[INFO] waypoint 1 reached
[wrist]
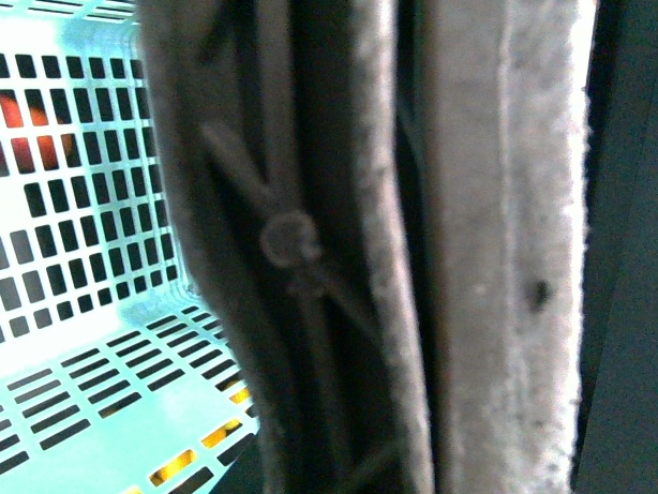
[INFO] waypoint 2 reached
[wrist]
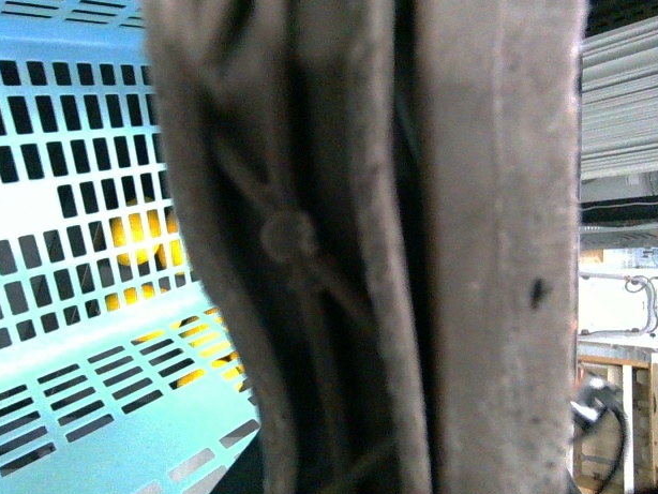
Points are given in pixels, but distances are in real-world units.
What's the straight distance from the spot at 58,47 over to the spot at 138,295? 16.3 cm
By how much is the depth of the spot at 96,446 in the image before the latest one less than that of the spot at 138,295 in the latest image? 9.5 cm
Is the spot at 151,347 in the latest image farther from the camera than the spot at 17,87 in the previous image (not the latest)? Yep
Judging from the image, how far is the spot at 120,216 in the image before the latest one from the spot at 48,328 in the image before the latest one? 8.9 cm
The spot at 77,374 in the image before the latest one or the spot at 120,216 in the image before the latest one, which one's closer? The spot at 77,374 in the image before the latest one
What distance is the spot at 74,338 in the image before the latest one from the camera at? 29.4 cm
